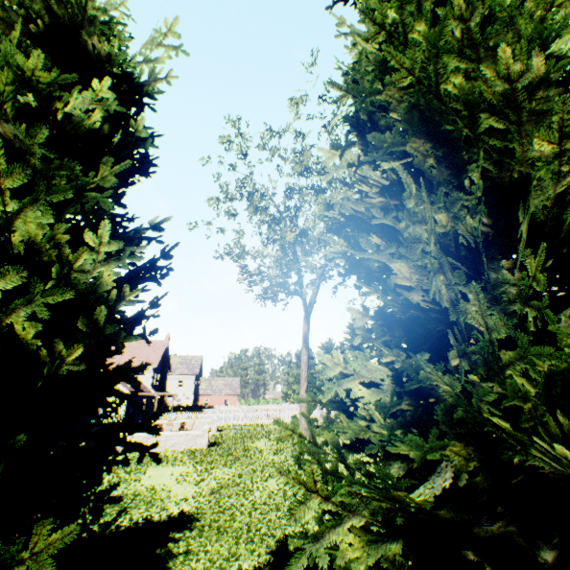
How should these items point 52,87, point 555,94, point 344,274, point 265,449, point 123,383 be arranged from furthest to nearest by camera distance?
point 123,383 > point 265,449 > point 344,274 > point 555,94 > point 52,87

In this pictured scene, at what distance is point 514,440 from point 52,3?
5.41 metres

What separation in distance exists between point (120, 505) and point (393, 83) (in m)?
12.5

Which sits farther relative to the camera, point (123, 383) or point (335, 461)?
point (123, 383)

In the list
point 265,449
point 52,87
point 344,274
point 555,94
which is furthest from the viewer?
point 265,449

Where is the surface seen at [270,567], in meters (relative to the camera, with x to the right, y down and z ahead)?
(-0.31, 6.13, 6.78)

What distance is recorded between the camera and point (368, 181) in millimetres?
4321

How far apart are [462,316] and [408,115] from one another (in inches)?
78.2

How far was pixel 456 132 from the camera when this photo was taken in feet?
9.63

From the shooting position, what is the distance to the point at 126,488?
10.9 m

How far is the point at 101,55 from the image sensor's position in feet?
10.7

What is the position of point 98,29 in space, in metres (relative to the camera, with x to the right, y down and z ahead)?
(-2.05, -2.83, 3.39)

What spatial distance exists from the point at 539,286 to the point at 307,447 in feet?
8.62

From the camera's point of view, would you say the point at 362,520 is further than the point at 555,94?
No

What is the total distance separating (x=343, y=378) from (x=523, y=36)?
4.20 m

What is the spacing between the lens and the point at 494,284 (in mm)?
2415

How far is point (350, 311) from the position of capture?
13.9 ft

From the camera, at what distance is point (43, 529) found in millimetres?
1763

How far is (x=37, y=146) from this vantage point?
2369 millimetres

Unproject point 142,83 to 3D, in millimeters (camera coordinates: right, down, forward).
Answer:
(-1925, -2740, 4161)

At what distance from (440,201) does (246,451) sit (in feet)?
52.3

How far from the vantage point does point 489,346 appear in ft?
7.64
